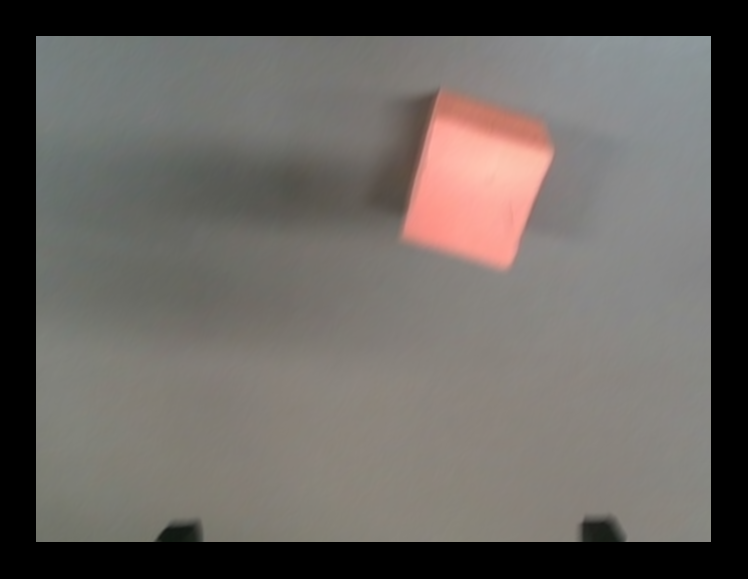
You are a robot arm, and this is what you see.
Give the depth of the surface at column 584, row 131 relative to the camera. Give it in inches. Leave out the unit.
13.6
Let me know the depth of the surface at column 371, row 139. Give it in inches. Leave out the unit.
14.4
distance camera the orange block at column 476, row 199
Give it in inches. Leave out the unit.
12.2
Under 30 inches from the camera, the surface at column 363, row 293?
yes
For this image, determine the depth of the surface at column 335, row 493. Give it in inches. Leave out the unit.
19.6
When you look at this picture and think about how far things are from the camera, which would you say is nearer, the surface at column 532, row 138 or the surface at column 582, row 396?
surface at column 532, row 138
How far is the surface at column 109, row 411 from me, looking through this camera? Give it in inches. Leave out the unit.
19.2
